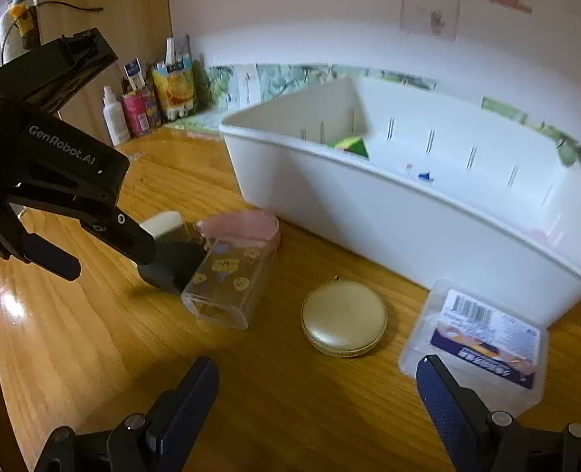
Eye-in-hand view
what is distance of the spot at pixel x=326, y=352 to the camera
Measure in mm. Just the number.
162
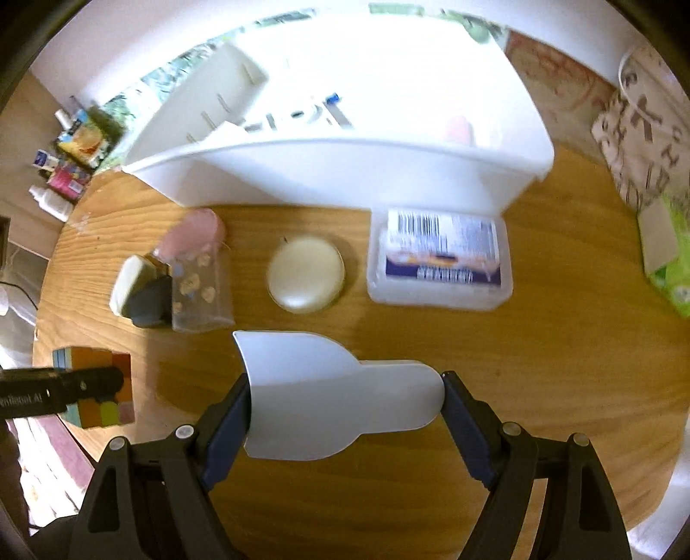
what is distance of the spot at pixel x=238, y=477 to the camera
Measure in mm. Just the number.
161
